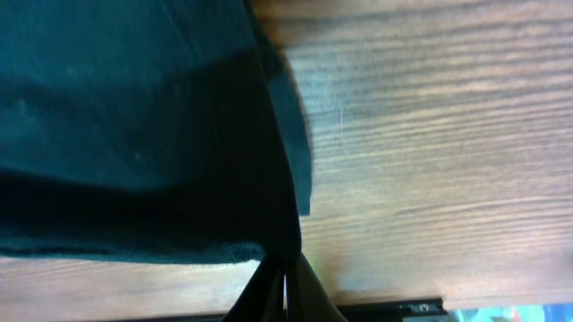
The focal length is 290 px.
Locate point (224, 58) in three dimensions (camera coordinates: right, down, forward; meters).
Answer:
(-0.024, -0.040, 0.115)

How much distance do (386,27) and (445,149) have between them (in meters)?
0.083

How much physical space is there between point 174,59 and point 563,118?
0.186 meters

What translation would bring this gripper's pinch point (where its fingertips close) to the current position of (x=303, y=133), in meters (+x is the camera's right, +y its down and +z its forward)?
(0.010, -0.048, 0.051)

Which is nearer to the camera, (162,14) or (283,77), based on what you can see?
(162,14)

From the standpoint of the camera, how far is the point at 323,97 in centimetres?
13.1

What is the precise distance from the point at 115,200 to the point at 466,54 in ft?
0.648

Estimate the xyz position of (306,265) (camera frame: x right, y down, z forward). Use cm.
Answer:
(0.6, 2.9, 8.0)

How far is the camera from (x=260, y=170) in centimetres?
15.9

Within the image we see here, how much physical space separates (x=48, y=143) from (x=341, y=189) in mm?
160

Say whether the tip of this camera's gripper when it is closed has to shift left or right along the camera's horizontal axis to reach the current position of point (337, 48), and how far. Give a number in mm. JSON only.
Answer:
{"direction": "right", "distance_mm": 21}

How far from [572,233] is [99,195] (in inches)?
13.79

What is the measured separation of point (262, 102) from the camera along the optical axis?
0.131m

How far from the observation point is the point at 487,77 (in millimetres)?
125

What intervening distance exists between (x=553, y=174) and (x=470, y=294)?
22.5cm

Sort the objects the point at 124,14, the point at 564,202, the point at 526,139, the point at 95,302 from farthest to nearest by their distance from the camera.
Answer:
1. the point at 95,302
2. the point at 564,202
3. the point at 526,139
4. the point at 124,14

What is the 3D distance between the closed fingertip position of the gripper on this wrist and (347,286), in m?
0.242

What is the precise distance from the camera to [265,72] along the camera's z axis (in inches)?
4.77

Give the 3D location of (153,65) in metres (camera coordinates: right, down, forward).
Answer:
(-0.052, -0.038, 0.116)

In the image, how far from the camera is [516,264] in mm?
275

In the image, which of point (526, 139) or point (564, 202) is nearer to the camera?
point (526, 139)

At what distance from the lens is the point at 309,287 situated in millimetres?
66

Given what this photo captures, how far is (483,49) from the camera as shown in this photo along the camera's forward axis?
4.57 inches

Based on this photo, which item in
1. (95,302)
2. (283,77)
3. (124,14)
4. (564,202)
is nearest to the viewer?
(124,14)

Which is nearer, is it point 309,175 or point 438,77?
point 438,77

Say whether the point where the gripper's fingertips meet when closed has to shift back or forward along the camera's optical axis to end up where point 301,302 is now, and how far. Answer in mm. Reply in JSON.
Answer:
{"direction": "back", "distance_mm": 35}

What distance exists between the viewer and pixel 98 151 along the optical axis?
0.148 metres
